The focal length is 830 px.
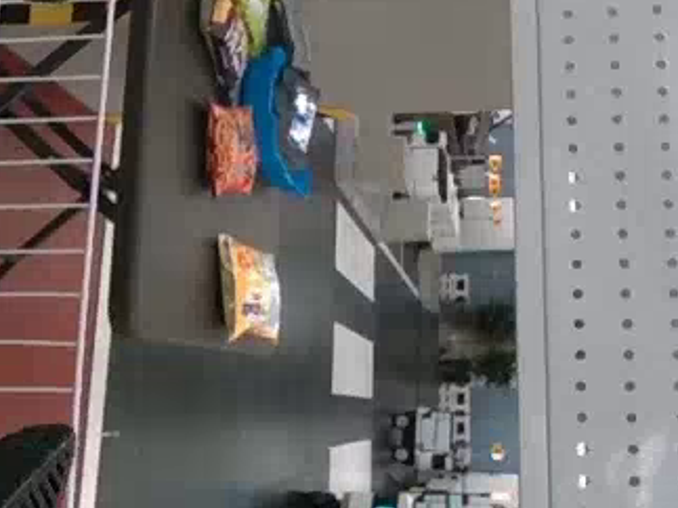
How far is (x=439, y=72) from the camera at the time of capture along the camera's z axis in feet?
7.015

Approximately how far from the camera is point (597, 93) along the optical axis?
0.447m

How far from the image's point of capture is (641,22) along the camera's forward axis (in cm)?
44.8

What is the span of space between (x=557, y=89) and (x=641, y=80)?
0.046m

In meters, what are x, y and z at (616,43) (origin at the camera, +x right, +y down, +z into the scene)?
(0.156, -0.119, 0.449)

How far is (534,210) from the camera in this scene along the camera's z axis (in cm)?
44.3

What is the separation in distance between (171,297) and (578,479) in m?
0.979

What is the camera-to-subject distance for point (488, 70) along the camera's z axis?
2104mm

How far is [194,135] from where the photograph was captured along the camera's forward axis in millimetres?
1416

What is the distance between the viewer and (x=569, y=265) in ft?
1.429

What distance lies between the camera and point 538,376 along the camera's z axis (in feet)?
1.408

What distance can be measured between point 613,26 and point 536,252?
13.8 cm

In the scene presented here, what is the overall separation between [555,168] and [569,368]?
0.354ft

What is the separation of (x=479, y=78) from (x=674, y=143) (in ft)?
5.813

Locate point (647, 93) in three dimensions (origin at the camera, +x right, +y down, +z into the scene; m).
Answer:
(0.170, -0.089, 0.442)

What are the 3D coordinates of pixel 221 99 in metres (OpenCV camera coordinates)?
(-0.215, -0.286, 1.532)

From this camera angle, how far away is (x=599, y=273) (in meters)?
0.432
